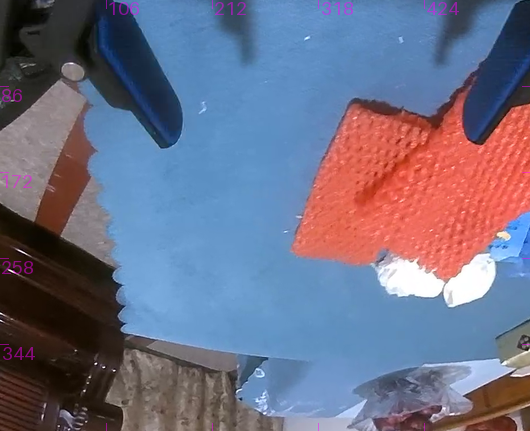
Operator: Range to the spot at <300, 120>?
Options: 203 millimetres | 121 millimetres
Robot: 203 millimetres
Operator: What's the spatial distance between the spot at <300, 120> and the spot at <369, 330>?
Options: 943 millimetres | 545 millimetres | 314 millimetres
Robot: 314 millimetres
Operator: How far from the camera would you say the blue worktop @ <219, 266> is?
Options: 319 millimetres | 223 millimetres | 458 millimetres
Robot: 319 millimetres
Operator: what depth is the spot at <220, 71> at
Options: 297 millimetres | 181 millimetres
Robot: 181 millimetres
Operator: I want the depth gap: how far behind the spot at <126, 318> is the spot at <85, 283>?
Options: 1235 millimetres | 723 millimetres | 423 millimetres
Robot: 723 millimetres
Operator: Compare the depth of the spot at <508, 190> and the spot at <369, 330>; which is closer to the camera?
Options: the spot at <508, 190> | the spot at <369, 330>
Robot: the spot at <508, 190>
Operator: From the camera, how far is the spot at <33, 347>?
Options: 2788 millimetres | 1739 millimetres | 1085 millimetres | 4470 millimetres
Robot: 1085 millimetres
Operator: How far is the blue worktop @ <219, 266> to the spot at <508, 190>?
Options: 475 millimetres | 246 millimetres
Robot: 246 millimetres
